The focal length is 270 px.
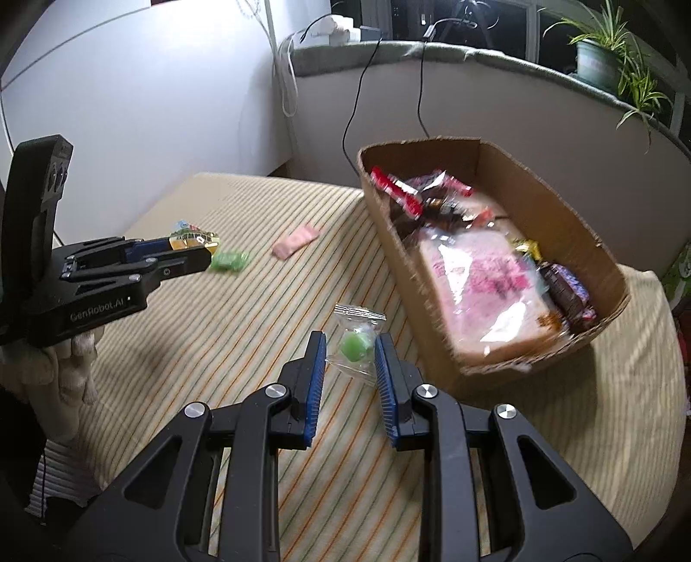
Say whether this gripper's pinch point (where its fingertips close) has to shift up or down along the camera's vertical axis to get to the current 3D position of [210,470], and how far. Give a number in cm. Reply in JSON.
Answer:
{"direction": "down", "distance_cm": 1.9}

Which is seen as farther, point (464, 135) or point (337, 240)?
point (464, 135)

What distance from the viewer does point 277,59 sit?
0.496 meters

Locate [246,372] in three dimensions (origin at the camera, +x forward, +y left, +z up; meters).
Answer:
(0.176, 0.074, -0.073)

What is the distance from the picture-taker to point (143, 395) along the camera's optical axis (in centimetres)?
15.6

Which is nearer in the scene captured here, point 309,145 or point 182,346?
point 182,346

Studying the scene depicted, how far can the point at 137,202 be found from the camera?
360mm

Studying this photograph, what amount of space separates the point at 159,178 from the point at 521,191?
1.873ft

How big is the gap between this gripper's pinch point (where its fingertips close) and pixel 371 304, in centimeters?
8.1

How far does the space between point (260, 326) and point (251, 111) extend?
559 mm

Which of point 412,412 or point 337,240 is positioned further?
point 337,240

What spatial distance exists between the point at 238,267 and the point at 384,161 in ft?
0.639

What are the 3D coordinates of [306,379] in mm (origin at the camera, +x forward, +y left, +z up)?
(85, 14, -37)

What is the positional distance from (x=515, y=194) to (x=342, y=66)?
46.9 centimetres

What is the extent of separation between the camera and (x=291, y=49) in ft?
1.560

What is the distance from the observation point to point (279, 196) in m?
0.325

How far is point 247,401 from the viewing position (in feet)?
0.235

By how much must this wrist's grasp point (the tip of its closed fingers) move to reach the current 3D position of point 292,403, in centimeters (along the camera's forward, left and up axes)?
(-5.3, 1.9, -0.5)

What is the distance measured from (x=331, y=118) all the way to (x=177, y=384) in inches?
24.14

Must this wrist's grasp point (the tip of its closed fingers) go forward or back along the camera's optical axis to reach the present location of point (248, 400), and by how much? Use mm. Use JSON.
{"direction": "back", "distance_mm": 57}

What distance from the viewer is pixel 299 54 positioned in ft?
1.533

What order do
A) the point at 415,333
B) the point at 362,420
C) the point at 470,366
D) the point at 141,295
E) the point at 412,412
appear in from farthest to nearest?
the point at 415,333
the point at 362,420
the point at 470,366
the point at 141,295
the point at 412,412

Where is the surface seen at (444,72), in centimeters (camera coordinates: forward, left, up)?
(38.2, -18.8, 38.7)

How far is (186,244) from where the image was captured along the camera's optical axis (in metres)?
0.163

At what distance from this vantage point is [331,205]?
0.988 ft

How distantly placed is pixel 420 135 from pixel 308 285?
1.495 feet

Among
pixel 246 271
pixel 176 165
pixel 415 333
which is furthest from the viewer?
pixel 176 165
